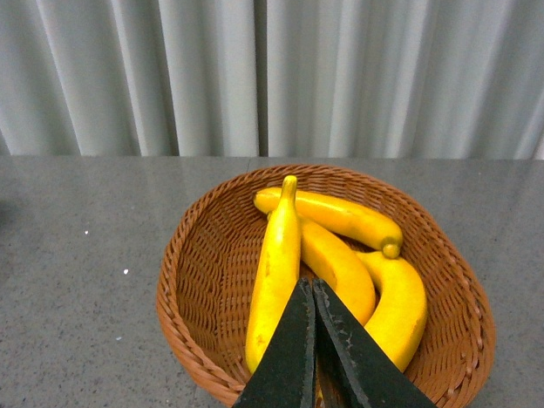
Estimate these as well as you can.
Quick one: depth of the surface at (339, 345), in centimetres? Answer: About 6.9 cm.
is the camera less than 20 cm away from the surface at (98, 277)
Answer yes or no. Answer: No.
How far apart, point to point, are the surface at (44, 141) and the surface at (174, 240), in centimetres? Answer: About 53.2 cm.
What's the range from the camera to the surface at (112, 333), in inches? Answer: About 12.0 in.
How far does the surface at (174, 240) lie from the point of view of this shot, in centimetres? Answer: About 31.9 cm.
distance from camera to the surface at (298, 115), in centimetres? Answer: About 63.5 cm.
